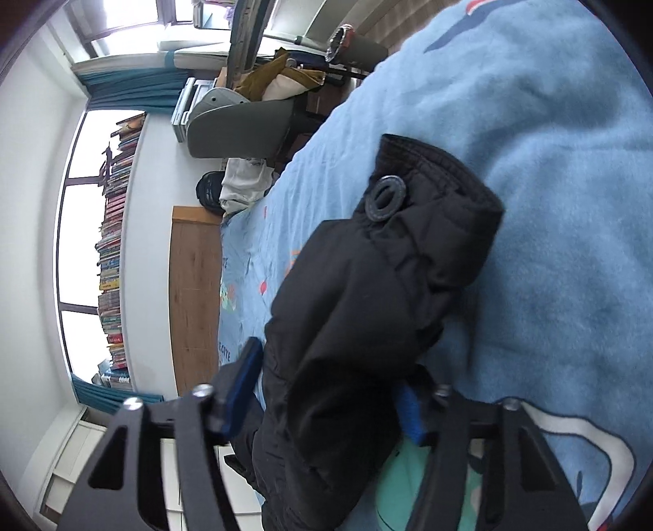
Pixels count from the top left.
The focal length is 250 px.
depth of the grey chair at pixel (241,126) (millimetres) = 909
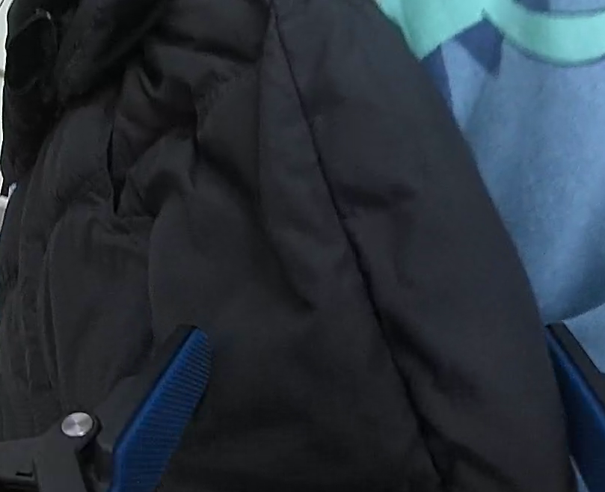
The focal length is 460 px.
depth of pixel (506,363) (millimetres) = 80
